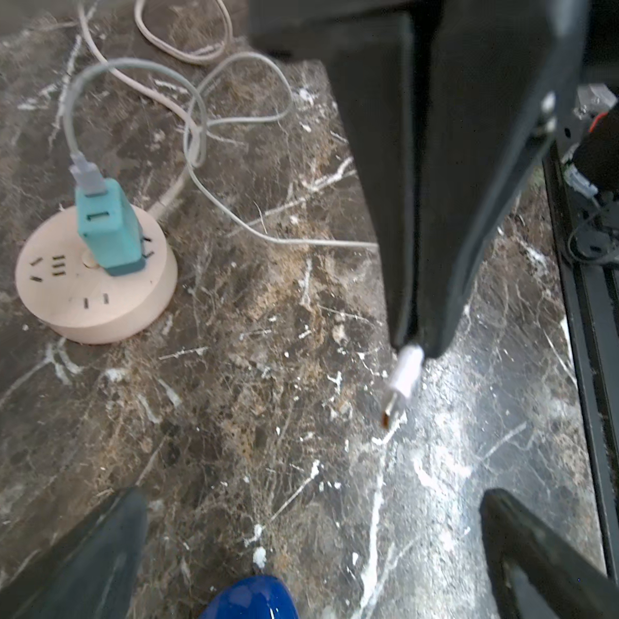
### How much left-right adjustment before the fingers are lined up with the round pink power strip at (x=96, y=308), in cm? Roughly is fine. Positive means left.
14

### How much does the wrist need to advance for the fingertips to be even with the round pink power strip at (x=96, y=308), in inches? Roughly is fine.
6

